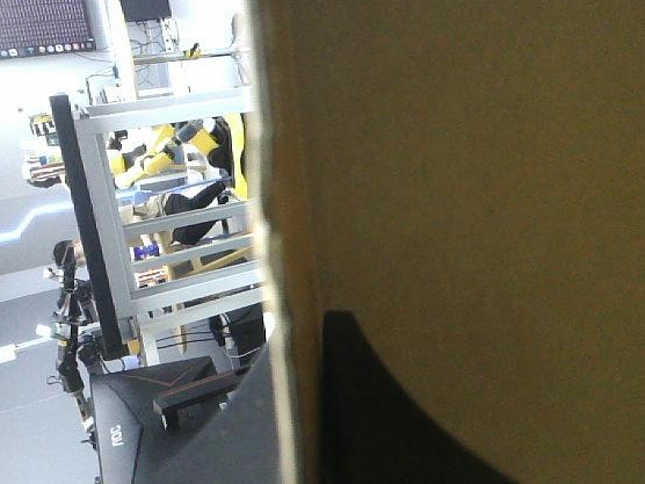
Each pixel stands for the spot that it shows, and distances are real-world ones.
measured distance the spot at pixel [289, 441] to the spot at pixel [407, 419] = 0.016 m
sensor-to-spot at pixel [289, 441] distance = 0.075 m
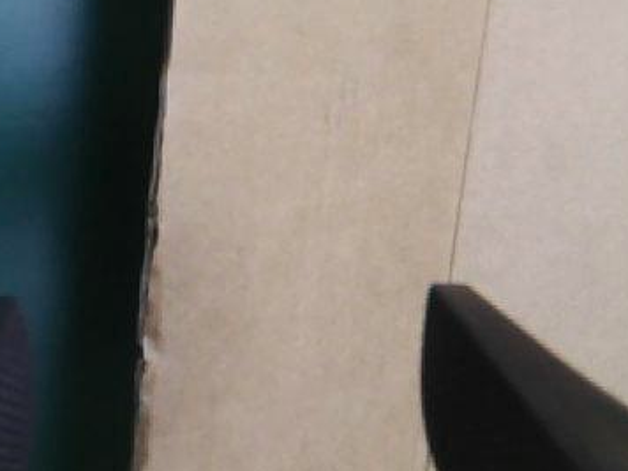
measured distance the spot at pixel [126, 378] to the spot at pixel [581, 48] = 0.149 m
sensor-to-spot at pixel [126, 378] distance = 0.204 m
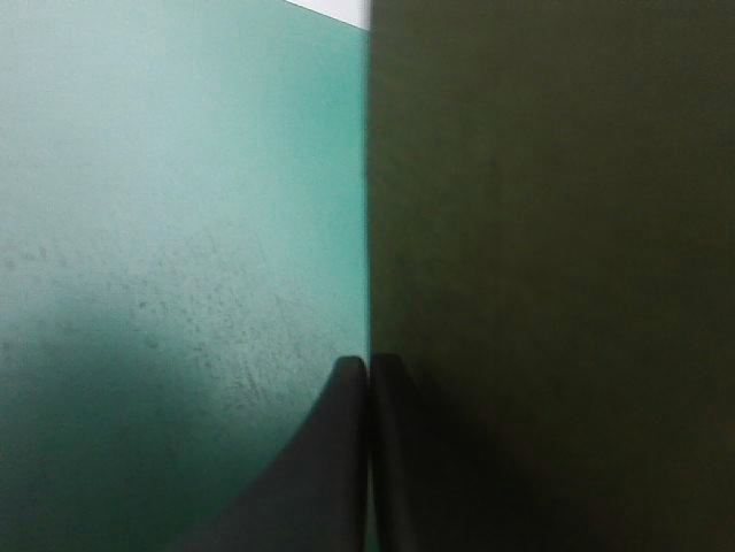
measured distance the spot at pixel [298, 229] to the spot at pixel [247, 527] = 0.458 m
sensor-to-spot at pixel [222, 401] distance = 0.381 m
